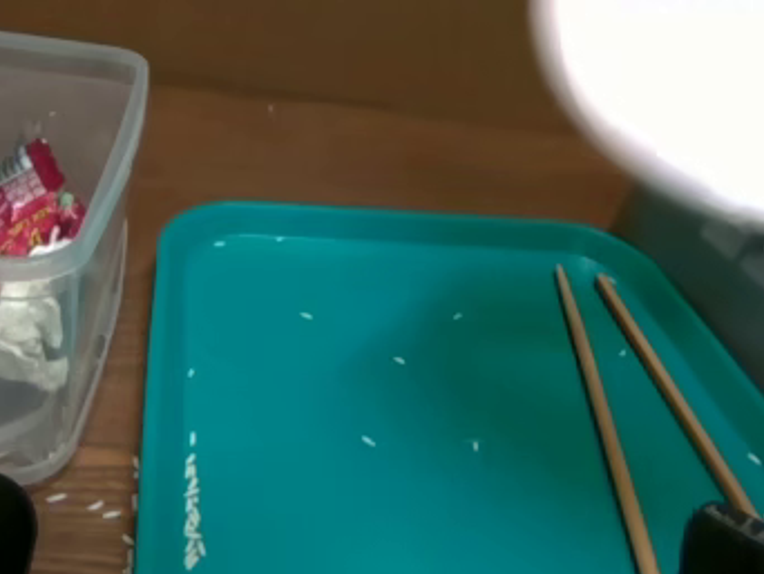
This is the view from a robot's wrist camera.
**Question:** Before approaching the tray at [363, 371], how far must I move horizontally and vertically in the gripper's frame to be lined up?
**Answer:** 1.2 centimeters to the right, 12.4 centimeters down

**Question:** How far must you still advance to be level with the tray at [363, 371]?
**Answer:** approximately 22.3 centimeters

